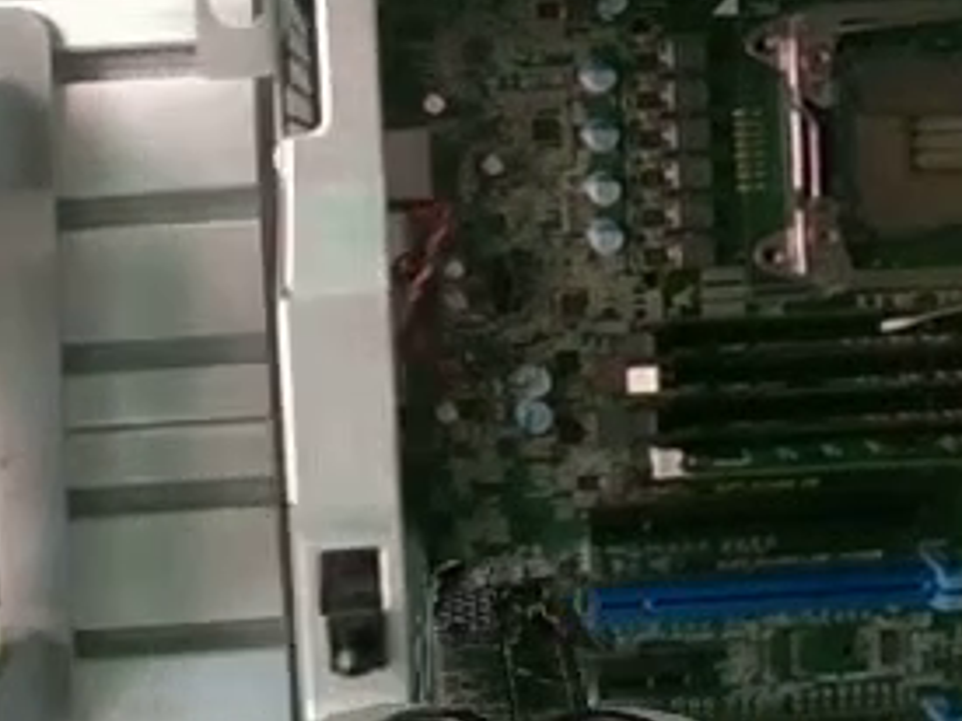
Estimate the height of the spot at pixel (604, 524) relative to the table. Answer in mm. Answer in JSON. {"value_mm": 19}
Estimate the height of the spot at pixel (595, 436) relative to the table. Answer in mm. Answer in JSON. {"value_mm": 17}
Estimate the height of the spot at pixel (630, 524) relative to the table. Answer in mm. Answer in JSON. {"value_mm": 19}
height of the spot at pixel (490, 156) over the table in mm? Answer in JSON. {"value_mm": 27}
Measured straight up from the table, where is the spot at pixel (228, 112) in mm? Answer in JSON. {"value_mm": 0}
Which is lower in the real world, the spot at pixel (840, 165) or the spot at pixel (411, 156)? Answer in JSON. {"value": "spot at pixel (840, 165)"}
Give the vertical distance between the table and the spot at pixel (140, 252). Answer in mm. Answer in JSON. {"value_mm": 0}
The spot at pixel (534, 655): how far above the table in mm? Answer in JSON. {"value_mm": 17}
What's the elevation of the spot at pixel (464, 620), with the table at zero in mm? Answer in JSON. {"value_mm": 17}
